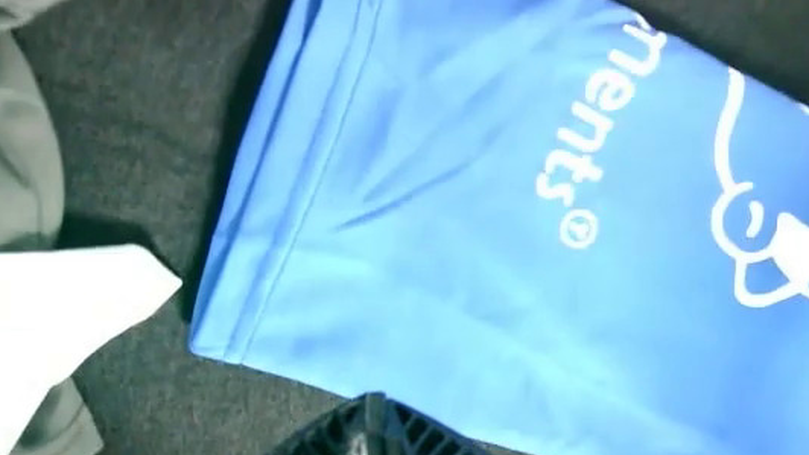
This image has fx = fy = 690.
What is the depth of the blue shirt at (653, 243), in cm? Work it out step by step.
Physical span ≈ 14.4 cm
Edges: (538, 454), (746, 77)
Span in pixels = √((746 − 538)² + (454 − 77)²) = 431 px
Distance = focal length × physical span / span in pixels = 690 × 14.4 / 431 = 23.1 cm
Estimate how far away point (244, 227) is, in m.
0.229
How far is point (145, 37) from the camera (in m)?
0.223
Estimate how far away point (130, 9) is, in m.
0.220
